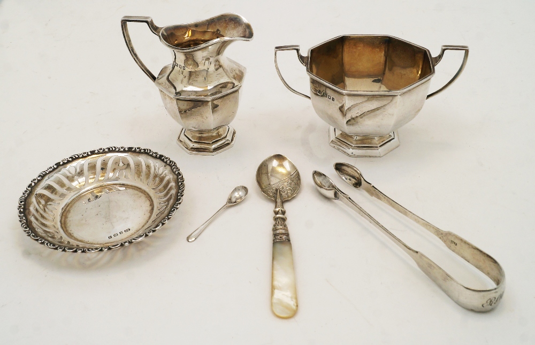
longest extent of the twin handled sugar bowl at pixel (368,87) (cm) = 13.1
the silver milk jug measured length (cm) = 9.7
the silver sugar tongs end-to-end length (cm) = 13.7
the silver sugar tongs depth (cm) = 39.8
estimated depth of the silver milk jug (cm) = 46.5
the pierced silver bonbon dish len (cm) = 11.8
